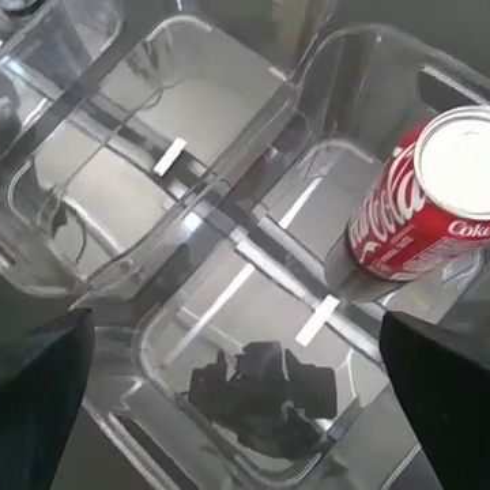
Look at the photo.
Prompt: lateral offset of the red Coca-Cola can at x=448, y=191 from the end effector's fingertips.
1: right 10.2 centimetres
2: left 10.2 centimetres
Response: 1: right 10.2 centimetres

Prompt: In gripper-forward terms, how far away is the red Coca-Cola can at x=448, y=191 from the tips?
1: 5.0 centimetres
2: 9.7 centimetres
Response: 2: 9.7 centimetres

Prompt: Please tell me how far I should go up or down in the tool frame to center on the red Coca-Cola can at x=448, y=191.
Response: Up 1.0 centimetres

